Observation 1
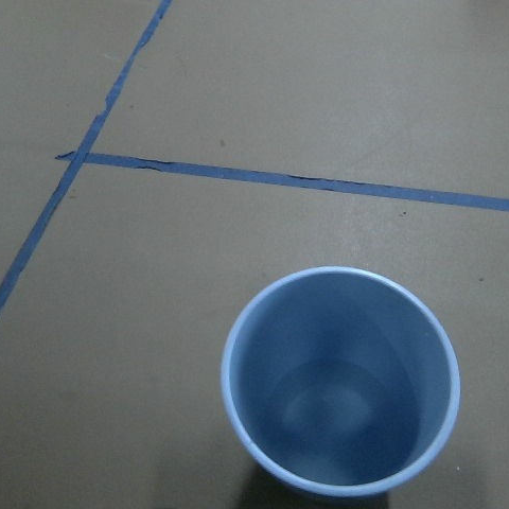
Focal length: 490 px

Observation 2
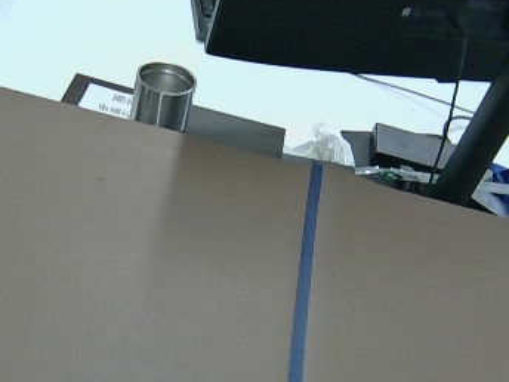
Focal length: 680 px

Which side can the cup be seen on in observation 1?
right
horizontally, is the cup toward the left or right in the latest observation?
left
